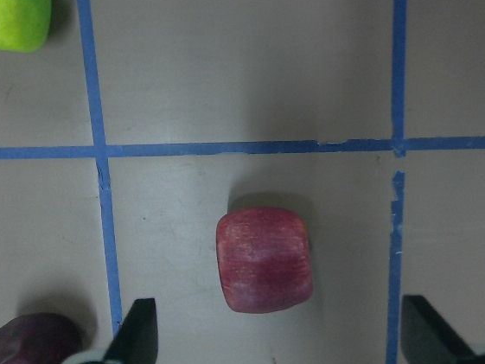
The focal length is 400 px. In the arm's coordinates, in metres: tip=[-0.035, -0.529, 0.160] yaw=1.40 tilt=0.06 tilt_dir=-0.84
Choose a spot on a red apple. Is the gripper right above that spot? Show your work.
Red apple: at (263, 254)
Where the gripper would land: (269, 213)
Offset right in the picture ≈ -0.005 m
Offset up in the picture ≈ -0.023 m
Picture right, in the arm's axes = (cos(yaw), sin(yaw)) = (cos(1.40), sin(1.40)) = (0.170, 0.985)
Picture up, in the arm's axes = (-sin(yaw), cos(yaw)) = (-0.985, 0.170)
Move = offset right × picture right + offset up × picture up = -0.005 × (0.170, 0.985) + (-0.023) × (-0.985, 0.170) = (0.022, -0.009) m
New position = tip + move = (-0.035, -0.529) + (0.022, -0.009) = (-0.013, -0.538) m
Distance to move = √(0.022² + (-0.009)²) = 0.024 m
Lined up (within 0.02 m)? 0.024 ≥ 0.02, so no
